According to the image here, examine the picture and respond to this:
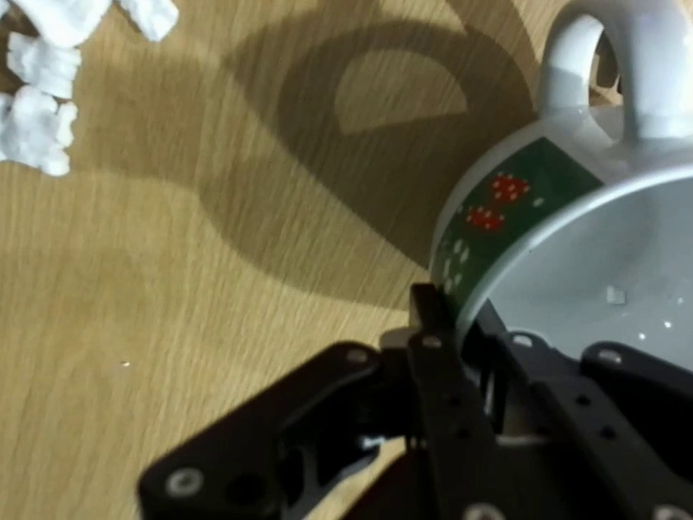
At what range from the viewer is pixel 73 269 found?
0.24 metres

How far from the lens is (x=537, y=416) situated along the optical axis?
103mm

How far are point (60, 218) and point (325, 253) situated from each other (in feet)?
0.38

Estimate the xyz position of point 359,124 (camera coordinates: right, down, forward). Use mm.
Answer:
(5, -52, 203)

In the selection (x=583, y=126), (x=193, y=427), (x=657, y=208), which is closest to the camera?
(x=583, y=126)

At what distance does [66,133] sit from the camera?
20.6cm

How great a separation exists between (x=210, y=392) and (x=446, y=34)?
0.21m

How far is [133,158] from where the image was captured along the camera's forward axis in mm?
215

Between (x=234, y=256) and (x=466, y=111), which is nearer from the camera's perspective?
(x=466, y=111)

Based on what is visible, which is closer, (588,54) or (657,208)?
(588,54)

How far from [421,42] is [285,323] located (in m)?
0.14

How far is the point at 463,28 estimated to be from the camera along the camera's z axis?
184 mm

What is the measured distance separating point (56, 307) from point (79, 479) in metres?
0.13

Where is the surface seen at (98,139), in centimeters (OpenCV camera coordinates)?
(-9.9, -4.8, 21.2)

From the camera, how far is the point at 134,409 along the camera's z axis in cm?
29.0

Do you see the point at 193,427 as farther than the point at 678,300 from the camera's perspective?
Yes

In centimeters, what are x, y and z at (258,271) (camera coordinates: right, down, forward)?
(-4.0, 0.5, 23.9)

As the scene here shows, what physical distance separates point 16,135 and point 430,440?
19.1 cm

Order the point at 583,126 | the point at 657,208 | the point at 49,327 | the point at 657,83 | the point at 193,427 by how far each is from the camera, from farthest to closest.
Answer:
the point at 193,427
the point at 49,327
the point at 657,208
the point at 583,126
the point at 657,83

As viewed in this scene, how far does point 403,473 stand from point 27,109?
0.19 metres

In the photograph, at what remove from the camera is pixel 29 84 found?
0.20 meters

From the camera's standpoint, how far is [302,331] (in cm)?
25.5

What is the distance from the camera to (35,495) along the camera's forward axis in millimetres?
335
